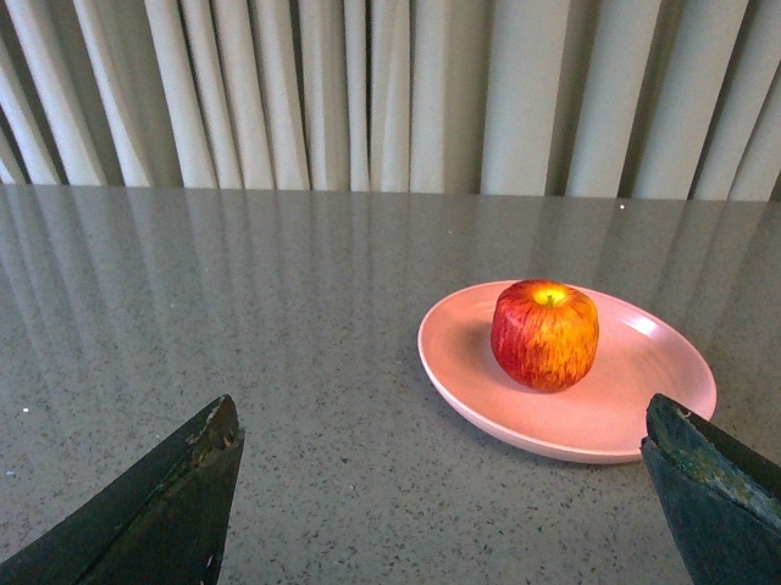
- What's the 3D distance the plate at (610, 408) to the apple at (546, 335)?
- Somewhere around 7.4 cm.
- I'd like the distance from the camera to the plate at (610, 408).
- Depth: 31.9 cm.
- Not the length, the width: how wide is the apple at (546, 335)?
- Somewhere near 6.7 cm.
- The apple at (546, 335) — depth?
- 29.6 cm or so.
